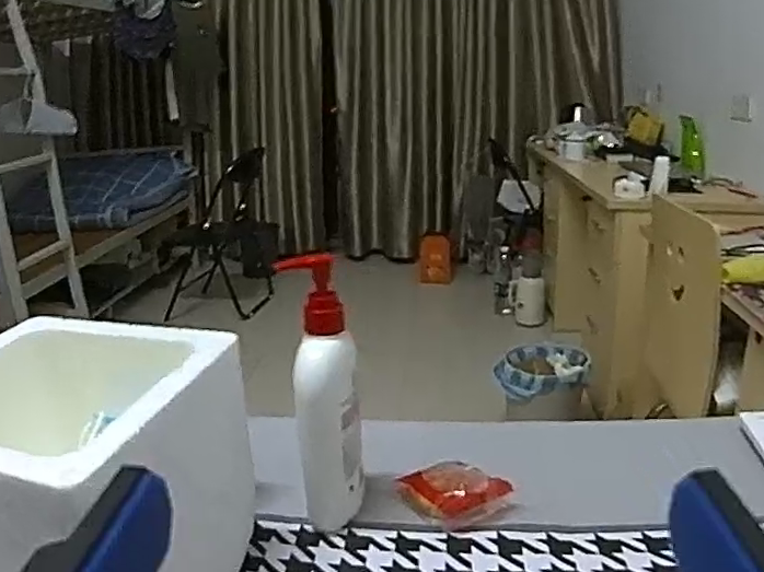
Input: If the image were flipped left-to-right, on which side of the pump bottle at column 331, row 409 would the red snack packet at column 456, row 491 be, right or left?
Output: left
Input: If the pump bottle at column 331, row 409 and the red snack packet at column 456, row 491 were swept leftward together in the camera's view, which of the pump bottle at column 331, row 409 or the red snack packet at column 456, row 491 would be at the back, liable to be bumped from behind?
Output: the red snack packet
